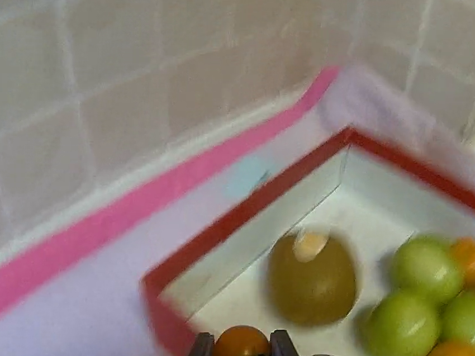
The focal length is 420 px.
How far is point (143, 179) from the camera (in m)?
0.343
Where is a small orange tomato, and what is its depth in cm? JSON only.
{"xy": [474, 257], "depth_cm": 28.4}
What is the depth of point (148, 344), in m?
0.259
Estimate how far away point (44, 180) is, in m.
0.282
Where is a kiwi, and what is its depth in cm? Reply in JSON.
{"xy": [312, 278], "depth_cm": 24.8}
